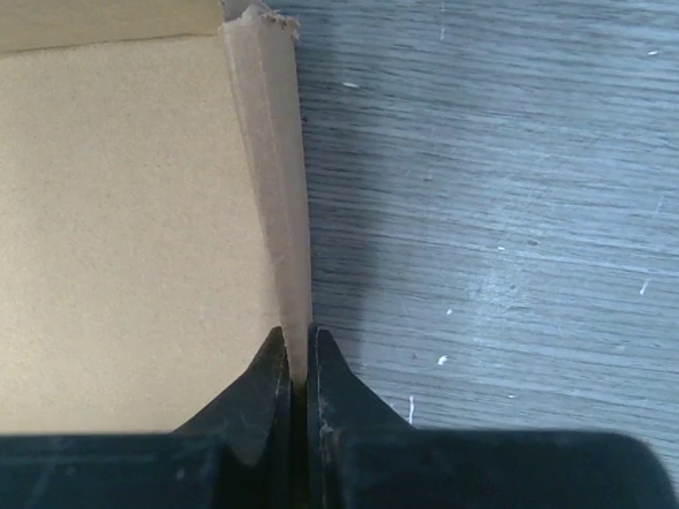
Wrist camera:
Compare the depth of the spot at pixel (416, 306) and the spot at pixel (643, 10); which is closer to the camera?
Options: the spot at pixel (643, 10) | the spot at pixel (416, 306)
the spot at pixel (643, 10)
Camera-to-spot at pixel (50, 10) range?
Options: 17.0 inches | 9.6 inches | 5.4 inches | 30.2 inches
5.4 inches
3.3 inches — is the spot at pixel (387, 243) closer than that to the camera?
Options: No | Yes
No
The spot at pixel (631, 208) — depth?
Options: 6.1 inches | 3.1 inches
6.1 inches
